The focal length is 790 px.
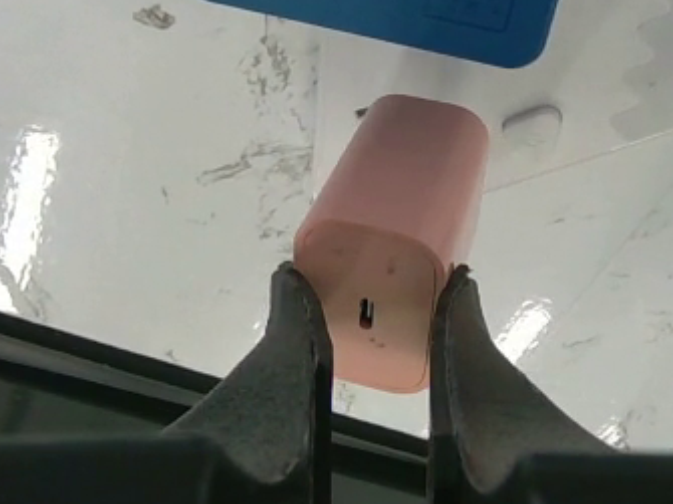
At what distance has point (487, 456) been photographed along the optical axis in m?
0.070

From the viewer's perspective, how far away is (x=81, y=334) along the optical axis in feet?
1.007

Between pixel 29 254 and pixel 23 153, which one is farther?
pixel 29 254

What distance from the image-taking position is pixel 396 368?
0.142m

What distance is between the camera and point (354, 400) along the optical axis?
12.81 inches

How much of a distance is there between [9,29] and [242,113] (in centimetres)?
6.9

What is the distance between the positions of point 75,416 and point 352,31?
259mm

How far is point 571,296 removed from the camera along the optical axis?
28.1cm

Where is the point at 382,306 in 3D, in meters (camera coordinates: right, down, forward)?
(0.008, 0.009, 0.135)

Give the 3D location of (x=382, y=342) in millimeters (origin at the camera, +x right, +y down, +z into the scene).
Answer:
(8, 16, 140)

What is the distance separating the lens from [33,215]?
0.270 metres

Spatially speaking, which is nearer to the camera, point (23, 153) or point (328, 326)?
point (328, 326)

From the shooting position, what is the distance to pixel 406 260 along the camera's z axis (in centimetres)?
13.0

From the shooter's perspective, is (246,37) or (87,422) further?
(87,422)

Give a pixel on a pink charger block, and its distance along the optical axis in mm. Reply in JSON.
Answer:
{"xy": [390, 241], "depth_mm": 129}

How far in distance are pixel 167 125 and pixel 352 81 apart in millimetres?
60

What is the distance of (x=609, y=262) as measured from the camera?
0.885 feet

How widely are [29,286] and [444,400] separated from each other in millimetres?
236
